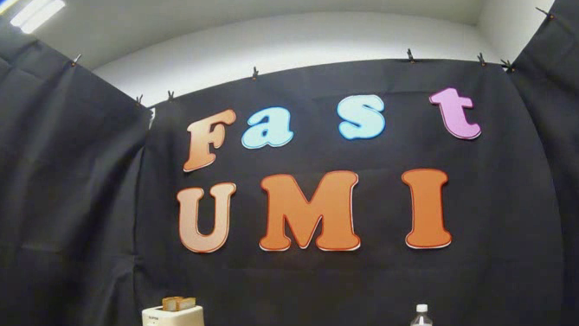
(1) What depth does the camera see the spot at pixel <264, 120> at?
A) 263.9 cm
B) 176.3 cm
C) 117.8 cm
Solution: C
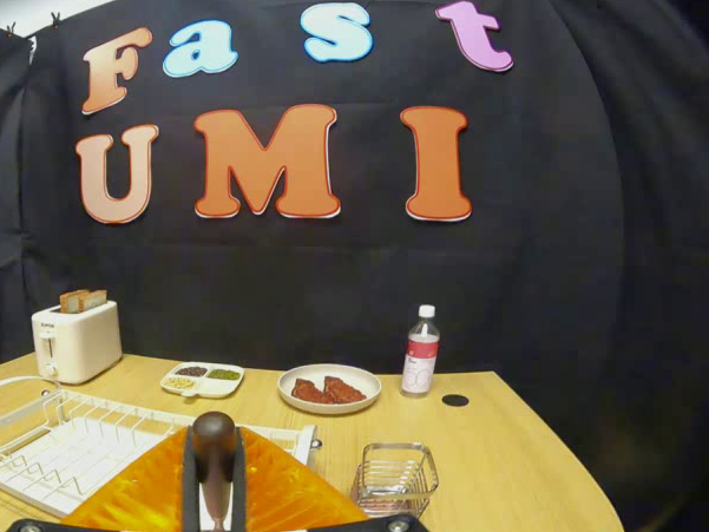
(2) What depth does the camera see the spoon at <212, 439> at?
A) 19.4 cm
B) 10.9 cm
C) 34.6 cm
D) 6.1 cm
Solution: B
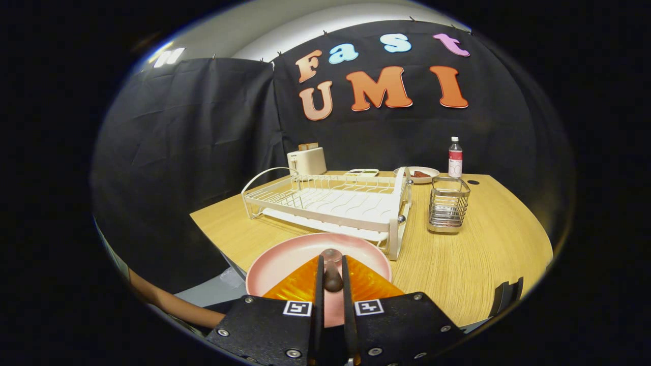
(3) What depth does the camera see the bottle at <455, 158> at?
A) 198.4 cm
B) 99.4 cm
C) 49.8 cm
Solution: C
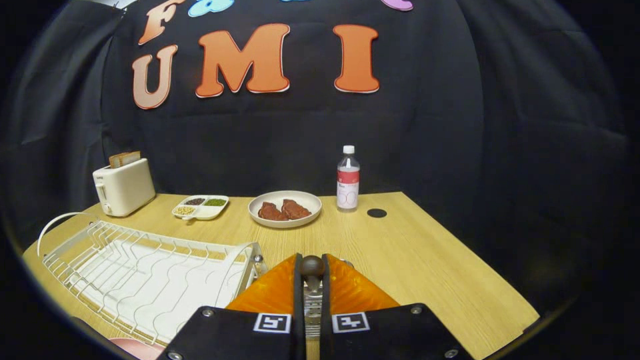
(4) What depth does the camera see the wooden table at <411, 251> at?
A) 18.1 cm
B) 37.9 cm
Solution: B
